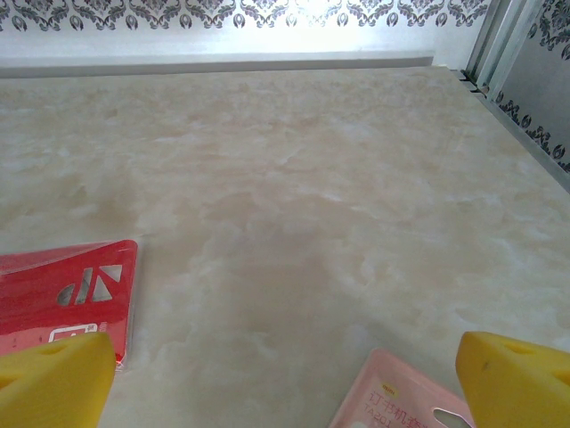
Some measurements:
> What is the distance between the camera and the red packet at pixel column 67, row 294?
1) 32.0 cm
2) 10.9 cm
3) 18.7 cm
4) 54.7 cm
3)
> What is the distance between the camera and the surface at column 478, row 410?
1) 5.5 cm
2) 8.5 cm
2)
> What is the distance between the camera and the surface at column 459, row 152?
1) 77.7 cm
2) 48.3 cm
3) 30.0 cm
3)
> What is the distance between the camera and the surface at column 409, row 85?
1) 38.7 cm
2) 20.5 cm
1)
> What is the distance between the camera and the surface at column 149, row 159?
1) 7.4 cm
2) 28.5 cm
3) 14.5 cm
2)
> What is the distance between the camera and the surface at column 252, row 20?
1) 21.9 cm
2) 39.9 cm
2)
